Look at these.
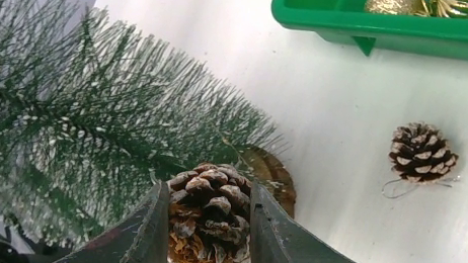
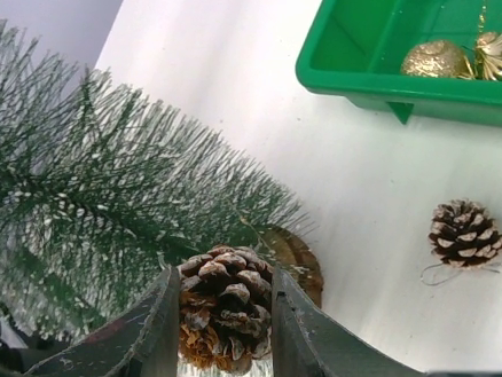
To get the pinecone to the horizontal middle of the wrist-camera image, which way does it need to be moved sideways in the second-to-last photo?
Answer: left
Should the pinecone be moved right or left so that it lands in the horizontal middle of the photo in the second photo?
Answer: left
